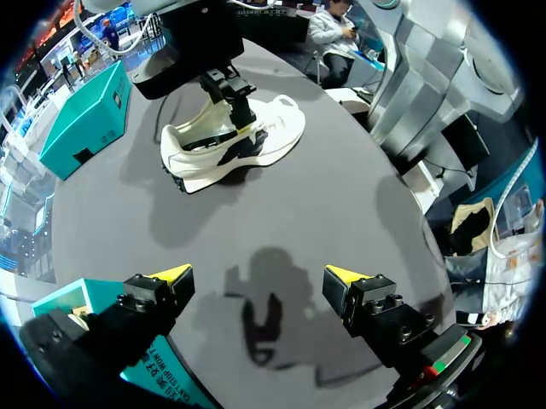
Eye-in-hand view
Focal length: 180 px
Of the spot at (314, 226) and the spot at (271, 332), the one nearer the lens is the spot at (271, 332).
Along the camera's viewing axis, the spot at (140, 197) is 0.30 m out.
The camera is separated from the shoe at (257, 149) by 0.31 m.
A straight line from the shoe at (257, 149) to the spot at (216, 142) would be 0.08 m long.
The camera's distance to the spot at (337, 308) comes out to 0.09 m.
